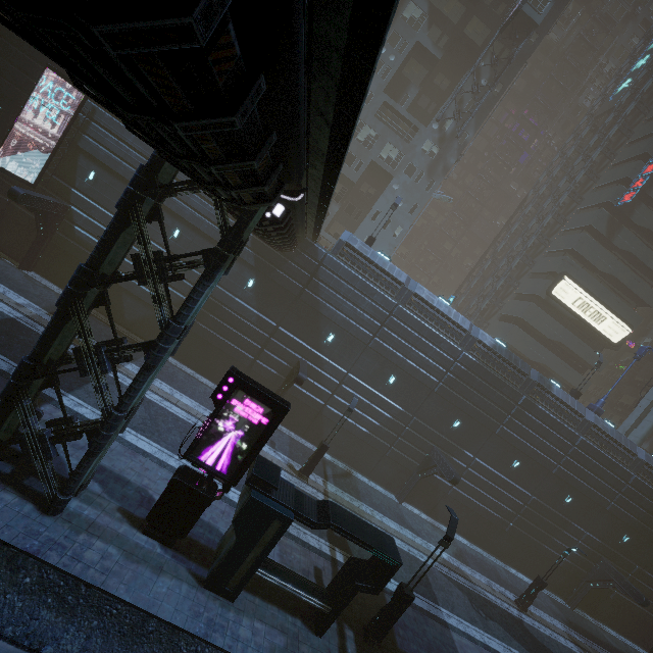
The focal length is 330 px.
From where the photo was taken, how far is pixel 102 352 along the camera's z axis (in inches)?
346

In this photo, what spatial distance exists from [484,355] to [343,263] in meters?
12.5

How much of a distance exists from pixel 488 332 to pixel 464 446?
18865 millimetres

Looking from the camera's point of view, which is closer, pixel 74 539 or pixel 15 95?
pixel 74 539

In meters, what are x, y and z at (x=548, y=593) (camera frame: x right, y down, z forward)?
(18.22, 21.91, 26.81)

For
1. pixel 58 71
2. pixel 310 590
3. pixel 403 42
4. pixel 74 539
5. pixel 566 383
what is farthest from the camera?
pixel 566 383

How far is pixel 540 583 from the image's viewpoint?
21250 millimetres

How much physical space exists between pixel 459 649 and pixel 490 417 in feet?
45.9

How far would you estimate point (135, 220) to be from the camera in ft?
27.7

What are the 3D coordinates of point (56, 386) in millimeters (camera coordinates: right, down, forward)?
(-8162, 1805, 9875)

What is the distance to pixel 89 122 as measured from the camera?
19.9 meters

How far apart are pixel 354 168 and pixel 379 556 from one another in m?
34.4

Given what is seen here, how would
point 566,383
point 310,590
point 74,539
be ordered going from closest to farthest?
point 74,539
point 310,590
point 566,383

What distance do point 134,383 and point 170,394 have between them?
1042cm

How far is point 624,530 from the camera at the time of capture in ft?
88.7

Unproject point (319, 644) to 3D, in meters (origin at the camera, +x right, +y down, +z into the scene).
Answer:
(-0.22, 10.62, 10.91)

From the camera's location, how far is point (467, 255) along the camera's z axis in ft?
204

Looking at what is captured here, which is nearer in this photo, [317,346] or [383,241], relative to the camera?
[317,346]

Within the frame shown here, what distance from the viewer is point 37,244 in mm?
20203

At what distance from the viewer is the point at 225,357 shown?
74.7 ft

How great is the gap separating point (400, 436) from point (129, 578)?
746 inches

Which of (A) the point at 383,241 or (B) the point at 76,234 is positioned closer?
(B) the point at 76,234

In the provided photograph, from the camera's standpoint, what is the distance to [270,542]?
1012 cm
